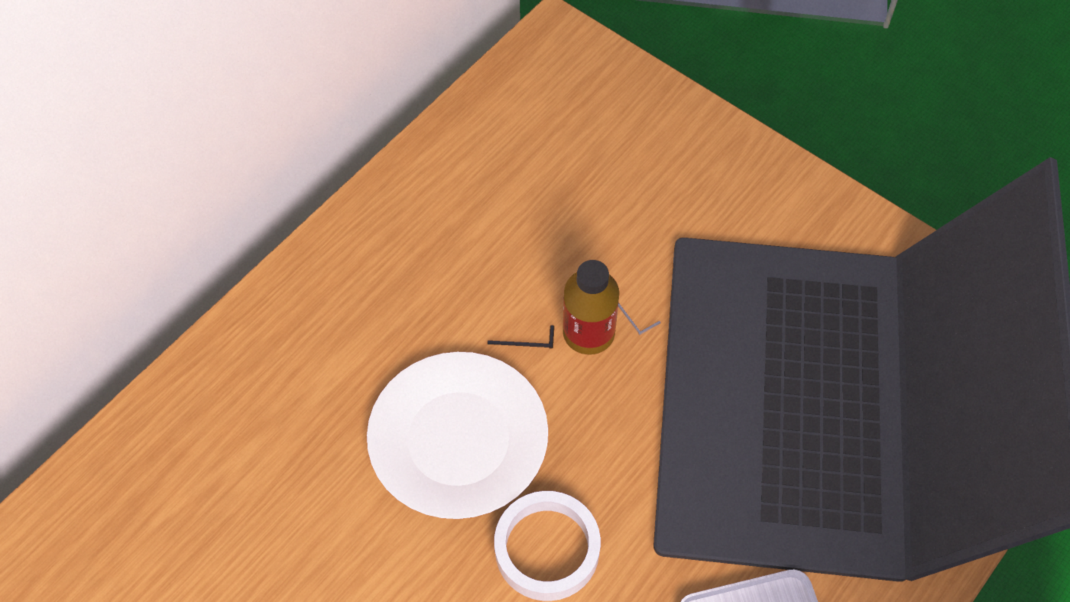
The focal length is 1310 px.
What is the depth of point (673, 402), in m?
1.267
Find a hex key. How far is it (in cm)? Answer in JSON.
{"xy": [633, 323], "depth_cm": 132.0}
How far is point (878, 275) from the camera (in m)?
1.336
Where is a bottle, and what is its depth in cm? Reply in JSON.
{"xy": [590, 309], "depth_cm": 123.3}
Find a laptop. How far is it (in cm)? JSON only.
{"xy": [871, 396], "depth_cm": 126.8}
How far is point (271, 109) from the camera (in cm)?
132.4
